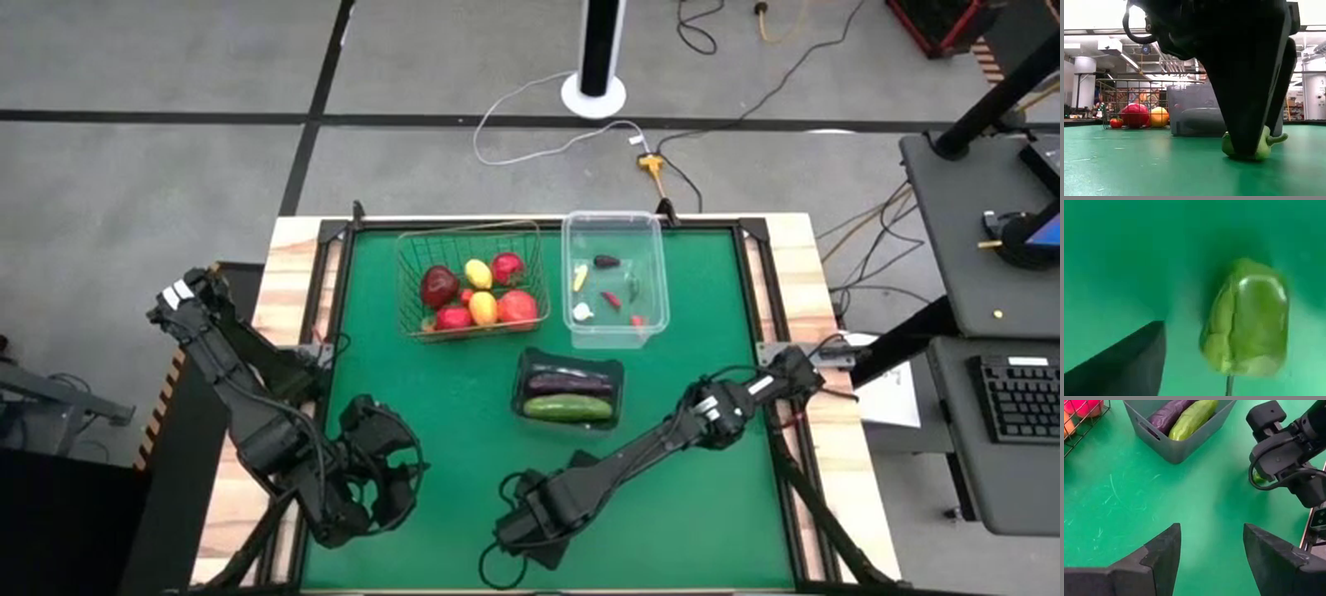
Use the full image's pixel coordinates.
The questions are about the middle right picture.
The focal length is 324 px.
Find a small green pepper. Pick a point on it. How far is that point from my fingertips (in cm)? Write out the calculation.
Where the fingertips would meet: at (1262, 340), depth: about 10.9 cm
Small green pepper: at (1246, 327), depth: about 9.8 cm
Ahead = object depth - fingertip depth = 9.8 - 10.9 = -1.1 cm
Right of the fingertips: about -0.6 cm
Down from the fingertips: about -0.6 cm
Straight-line distance = sqrt(ahead^2 + right^2 + down^2) = sqrt((-1.1)^2 + (-0.6)^2 + (-0.6)^2) = 1.4 cm
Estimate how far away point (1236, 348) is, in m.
0.099
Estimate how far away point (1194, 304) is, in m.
0.119
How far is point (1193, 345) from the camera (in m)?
0.126
